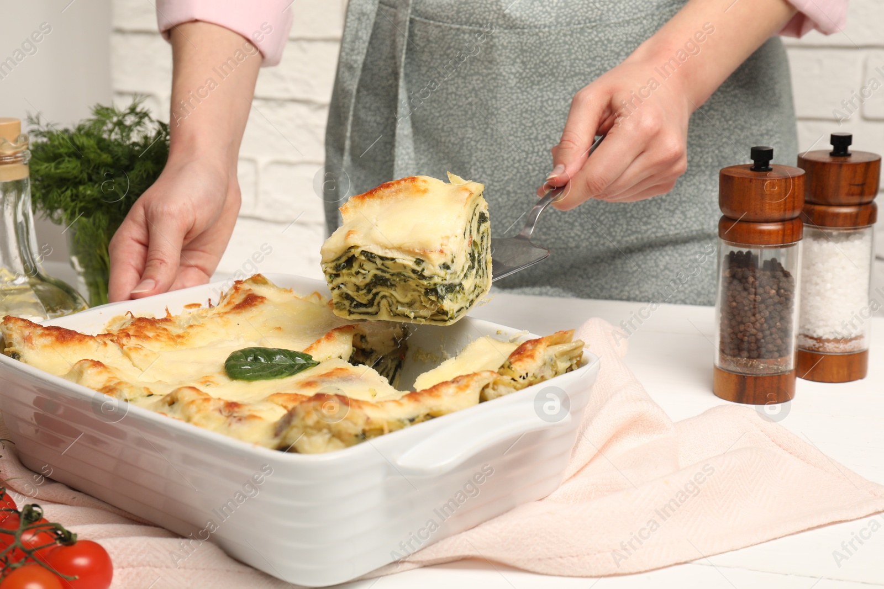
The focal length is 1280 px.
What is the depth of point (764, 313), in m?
0.774
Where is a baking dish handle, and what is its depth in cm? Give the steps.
Location: (477, 438)
Endpoints: (396, 466), (566, 408)
Size in the image = sqrt((566 - 396)**2 + (466 - 408)**2) = 180 px
True size ~ 8.2 cm
Distance = focal length * true size / size in the image = 1280 * 8.2 / 180 = 58.3 cm
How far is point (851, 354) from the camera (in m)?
0.816
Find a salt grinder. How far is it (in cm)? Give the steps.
Location: (757, 280)
Endpoints: (753, 403), (764, 147)
Size in the image = sqrt((764 - 753)**2 + (403 - 147)**2) = 256 px
True size ~ 15.5 cm
Distance = focal length * true size / size in the image = 1280 * 15.5 / 256 = 77.5 cm
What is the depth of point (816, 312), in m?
0.813
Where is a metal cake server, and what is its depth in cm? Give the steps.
Location: (521, 243)
Endpoints: (493, 280), (603, 135)
Size in the image = sqrt((603 - 493)**2 + (280 - 135)**2) = 182 px
True size ~ 10.9 cm
Distance = focal length * true size / size in the image = 1280 * 10.9 / 182 = 76.7 cm
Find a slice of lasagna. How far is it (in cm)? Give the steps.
Location: (410, 251)
Endpoints: (329, 284), (488, 221)
Size in the image = sqrt((488 - 329)**2 + (284 - 221)**2) = 171 px
True size ~ 9.4 cm
Distance = focal length * true size / size in the image = 1280 * 9.4 / 171 = 70.4 cm
